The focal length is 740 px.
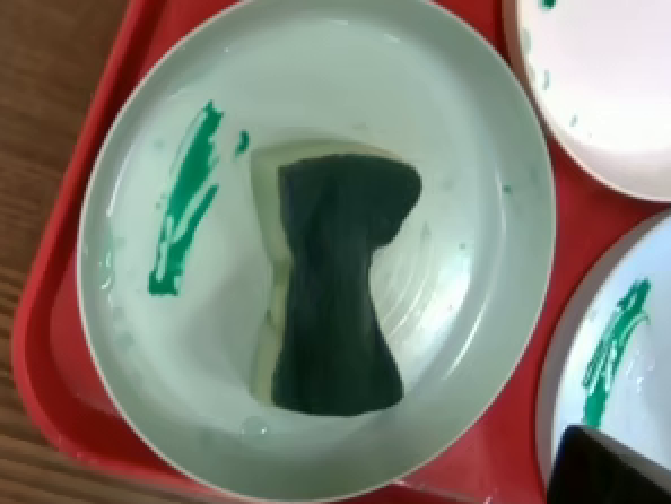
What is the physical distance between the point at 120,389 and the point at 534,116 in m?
0.179

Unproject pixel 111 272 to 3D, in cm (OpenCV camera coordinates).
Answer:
(-7.6, 0.7, 24.2)

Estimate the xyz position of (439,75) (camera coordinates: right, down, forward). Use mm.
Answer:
(37, -66, 283)

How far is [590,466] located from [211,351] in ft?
0.610

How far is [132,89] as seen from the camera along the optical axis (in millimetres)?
235

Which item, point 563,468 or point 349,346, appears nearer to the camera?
point 563,468

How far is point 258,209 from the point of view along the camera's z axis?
0.861 ft

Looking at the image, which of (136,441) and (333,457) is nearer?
(136,441)

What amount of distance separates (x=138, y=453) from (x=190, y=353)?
40 millimetres

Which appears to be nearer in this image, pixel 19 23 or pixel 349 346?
pixel 19 23

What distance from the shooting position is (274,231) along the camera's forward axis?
259mm

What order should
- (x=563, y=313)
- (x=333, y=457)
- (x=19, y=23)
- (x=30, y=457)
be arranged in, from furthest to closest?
(x=563, y=313)
(x=333, y=457)
(x=30, y=457)
(x=19, y=23)

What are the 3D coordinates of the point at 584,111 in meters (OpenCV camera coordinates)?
(0.099, -0.058, 0.323)

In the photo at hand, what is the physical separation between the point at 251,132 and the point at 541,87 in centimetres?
12.2

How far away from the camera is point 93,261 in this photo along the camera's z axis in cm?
23.6

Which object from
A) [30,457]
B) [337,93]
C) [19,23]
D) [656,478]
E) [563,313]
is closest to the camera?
[656,478]

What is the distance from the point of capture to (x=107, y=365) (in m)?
0.239

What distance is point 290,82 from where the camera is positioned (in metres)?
0.260

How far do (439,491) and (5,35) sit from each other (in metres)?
0.251

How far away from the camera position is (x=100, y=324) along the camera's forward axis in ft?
0.792

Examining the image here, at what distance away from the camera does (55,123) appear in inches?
8.87

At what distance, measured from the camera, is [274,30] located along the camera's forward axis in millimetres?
253

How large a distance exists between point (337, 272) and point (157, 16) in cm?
10.4
